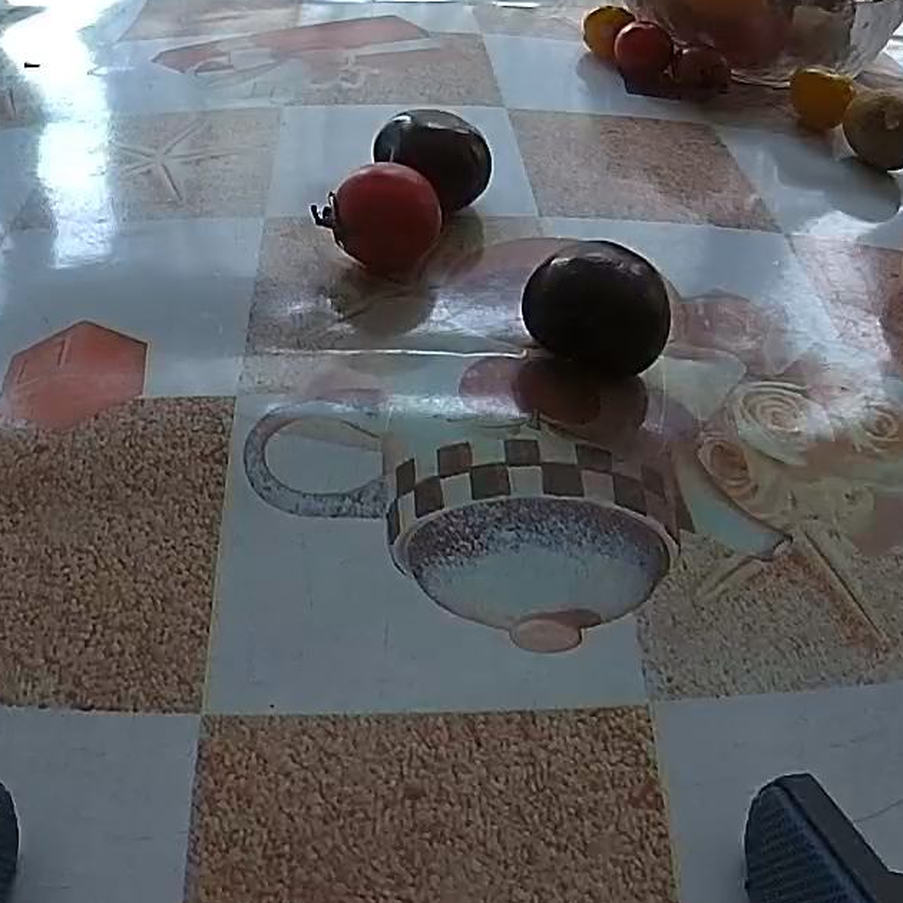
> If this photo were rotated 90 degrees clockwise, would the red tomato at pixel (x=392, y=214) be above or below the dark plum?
above
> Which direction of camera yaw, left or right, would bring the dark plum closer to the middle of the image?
right
